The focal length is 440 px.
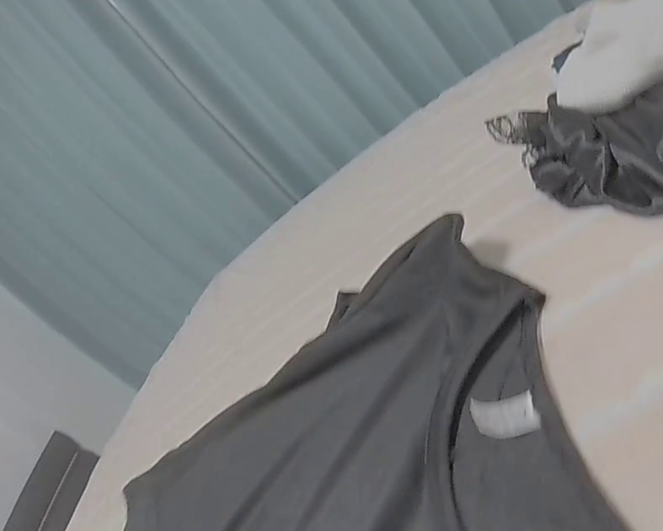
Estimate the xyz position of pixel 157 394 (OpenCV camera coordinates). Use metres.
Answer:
(-0.394, 0.265, 0.963)

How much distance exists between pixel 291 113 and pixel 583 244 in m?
1.540

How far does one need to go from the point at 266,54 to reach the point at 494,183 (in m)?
1.379

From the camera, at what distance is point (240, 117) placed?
1696 millimetres

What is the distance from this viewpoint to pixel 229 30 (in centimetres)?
154.4

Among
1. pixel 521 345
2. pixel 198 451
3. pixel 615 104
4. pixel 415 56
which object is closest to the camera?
pixel 521 345

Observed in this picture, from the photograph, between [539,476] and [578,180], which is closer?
[539,476]

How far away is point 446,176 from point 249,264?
794 mm

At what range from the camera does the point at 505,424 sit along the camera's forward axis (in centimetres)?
18.4

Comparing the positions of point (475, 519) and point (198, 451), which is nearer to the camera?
point (475, 519)

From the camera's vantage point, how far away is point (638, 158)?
0.217m

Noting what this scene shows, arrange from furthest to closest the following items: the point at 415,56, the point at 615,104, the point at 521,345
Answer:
the point at 415,56 → the point at 615,104 → the point at 521,345

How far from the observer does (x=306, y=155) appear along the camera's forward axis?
172.3 cm

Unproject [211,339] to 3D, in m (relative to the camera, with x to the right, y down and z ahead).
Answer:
(-0.238, 0.137, 0.884)

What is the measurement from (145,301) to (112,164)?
2.252ft

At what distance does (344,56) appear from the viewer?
1.511 metres

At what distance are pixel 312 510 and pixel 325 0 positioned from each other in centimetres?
156.9

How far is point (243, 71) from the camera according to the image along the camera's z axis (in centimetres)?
160.9

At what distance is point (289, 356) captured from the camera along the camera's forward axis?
482mm

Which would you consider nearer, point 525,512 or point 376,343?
point 525,512

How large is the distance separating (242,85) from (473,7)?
0.841 metres

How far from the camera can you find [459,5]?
1.337 metres

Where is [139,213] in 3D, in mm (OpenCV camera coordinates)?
(-851, -239, 1996)
